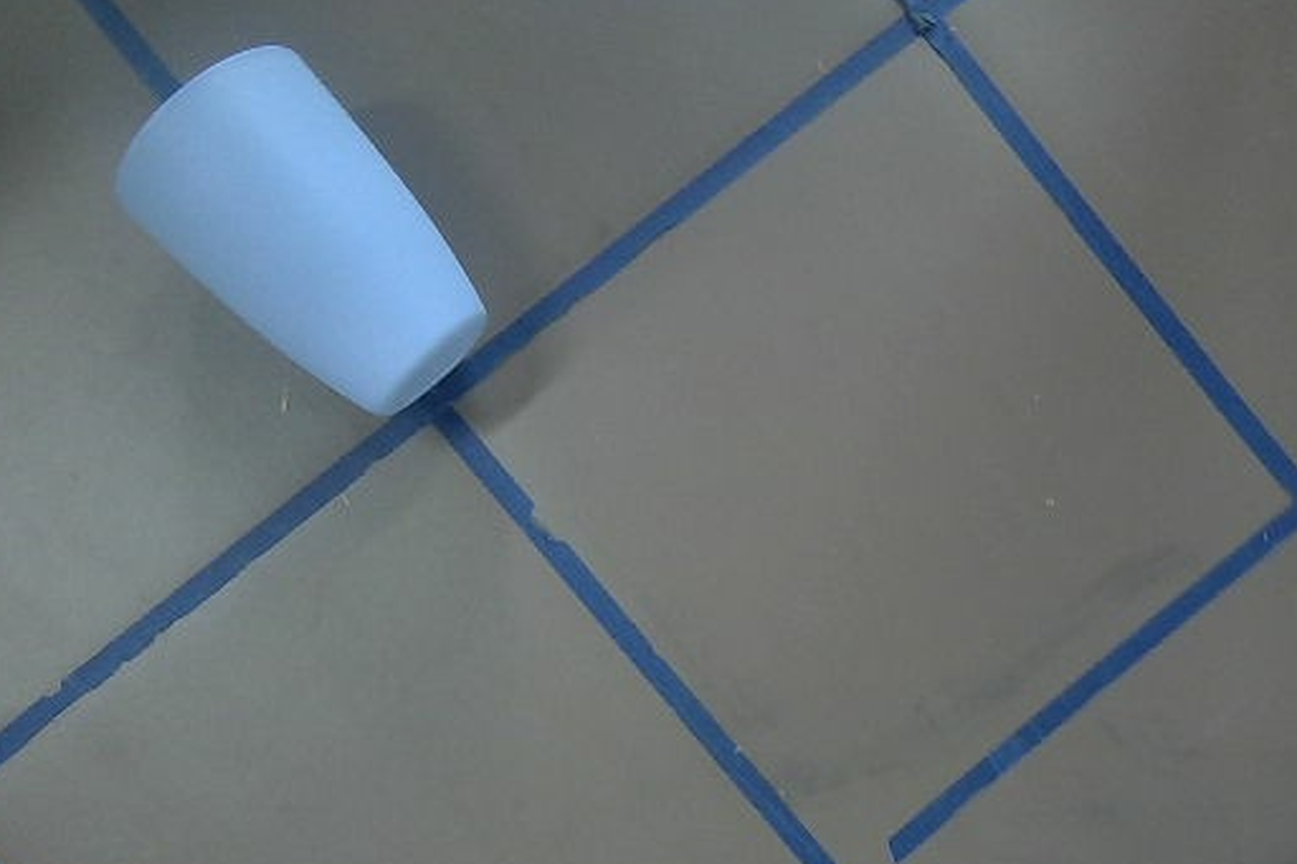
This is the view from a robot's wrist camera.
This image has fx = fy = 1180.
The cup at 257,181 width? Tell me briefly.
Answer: The width of the cup at 257,181 is 7.0cm.
